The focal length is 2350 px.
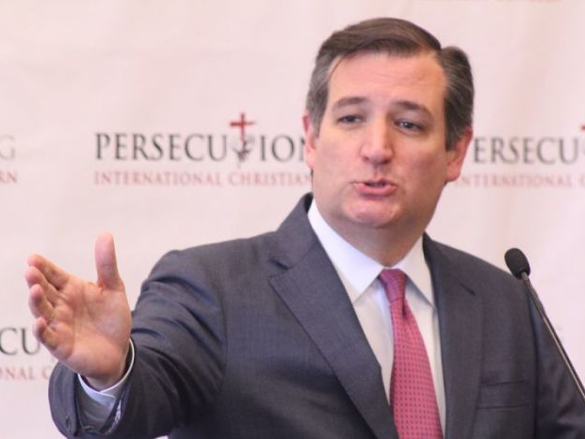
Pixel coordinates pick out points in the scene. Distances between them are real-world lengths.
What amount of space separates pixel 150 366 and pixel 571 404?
1.43 meters

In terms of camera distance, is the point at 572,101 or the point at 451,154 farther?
the point at 572,101

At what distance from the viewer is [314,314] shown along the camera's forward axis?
194 inches

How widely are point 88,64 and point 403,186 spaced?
1.54m

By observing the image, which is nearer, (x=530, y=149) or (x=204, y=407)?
(x=204, y=407)

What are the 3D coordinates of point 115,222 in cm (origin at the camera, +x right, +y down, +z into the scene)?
(-49, 1, 649)

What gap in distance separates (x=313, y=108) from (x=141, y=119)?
1135 millimetres

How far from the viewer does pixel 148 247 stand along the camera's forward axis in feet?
21.5

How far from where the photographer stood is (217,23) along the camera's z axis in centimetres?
664

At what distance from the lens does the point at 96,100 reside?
6.45m

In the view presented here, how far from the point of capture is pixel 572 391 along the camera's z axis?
547 centimetres

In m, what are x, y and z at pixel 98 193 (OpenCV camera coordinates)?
(-0.53, -0.07, 6.47)

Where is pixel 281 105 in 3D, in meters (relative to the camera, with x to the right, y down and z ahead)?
(-0.03, -0.32, 6.69)

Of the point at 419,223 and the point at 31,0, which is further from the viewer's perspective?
the point at 31,0

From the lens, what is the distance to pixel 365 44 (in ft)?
17.6

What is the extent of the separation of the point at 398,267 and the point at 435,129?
0.34m

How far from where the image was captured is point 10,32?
6348 mm

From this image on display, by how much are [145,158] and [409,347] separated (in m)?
1.71

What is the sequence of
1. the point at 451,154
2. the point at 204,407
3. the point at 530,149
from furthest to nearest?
1. the point at 530,149
2. the point at 451,154
3. the point at 204,407

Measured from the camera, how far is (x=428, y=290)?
535 cm

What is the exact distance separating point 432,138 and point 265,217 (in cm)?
141

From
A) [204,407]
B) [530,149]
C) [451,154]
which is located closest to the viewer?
[204,407]

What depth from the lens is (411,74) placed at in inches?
209
